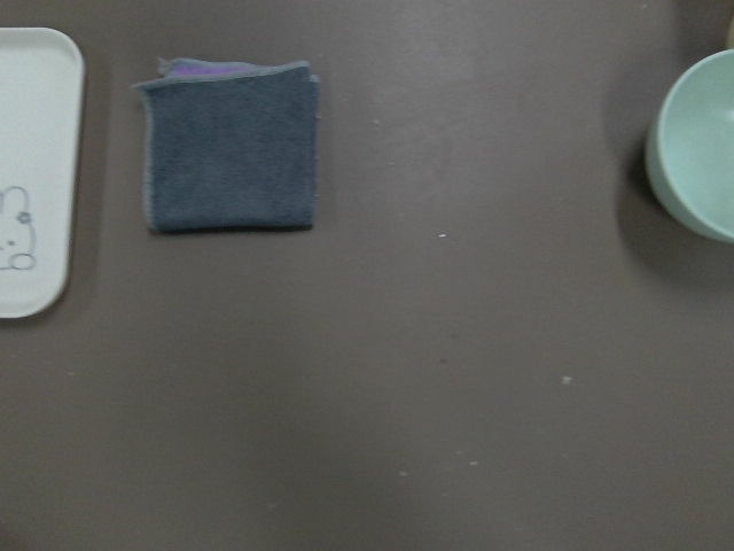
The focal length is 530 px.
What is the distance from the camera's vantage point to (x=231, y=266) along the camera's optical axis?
15.52 inches

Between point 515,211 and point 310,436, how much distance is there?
0.225m

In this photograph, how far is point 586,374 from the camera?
1.270 feet

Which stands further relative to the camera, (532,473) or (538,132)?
(538,132)

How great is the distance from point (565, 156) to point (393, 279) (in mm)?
162

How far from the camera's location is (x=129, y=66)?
16.12 inches

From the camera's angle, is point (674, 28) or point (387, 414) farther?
point (674, 28)

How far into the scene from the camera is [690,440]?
15.07 inches

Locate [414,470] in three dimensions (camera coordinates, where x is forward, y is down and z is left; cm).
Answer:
(37.9, 14.0, -3.3)

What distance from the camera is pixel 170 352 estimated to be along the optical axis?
38.7 centimetres

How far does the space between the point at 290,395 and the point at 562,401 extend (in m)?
0.197

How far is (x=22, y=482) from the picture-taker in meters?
0.376

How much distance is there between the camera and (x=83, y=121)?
0.404 meters

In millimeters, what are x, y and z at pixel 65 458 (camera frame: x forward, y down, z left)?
(378, 132, 216)

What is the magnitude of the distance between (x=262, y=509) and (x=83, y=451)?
135 mm

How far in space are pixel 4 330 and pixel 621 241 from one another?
461 mm

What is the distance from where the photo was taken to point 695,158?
0.399m

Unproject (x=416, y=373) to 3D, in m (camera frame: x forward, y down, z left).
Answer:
(0.387, 0.073, -0.035)

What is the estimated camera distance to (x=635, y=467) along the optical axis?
0.380m

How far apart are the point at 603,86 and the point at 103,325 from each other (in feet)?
1.374
